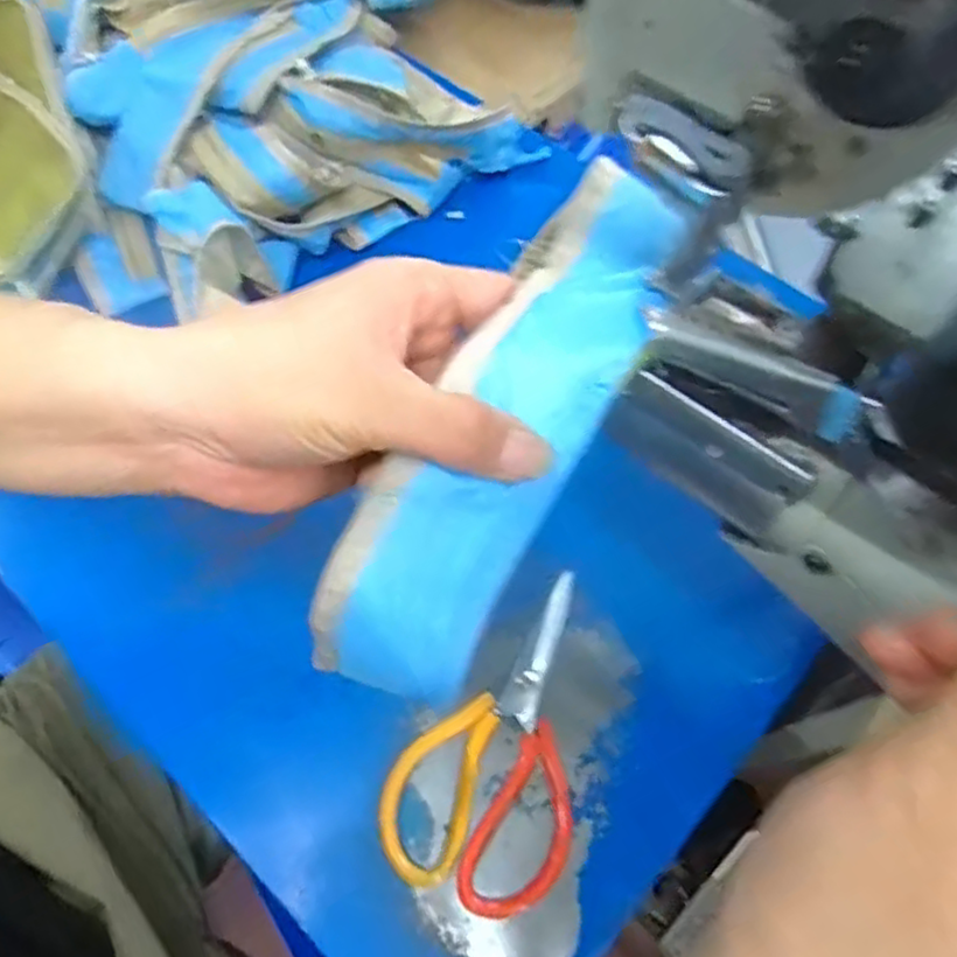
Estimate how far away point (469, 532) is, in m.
0.236
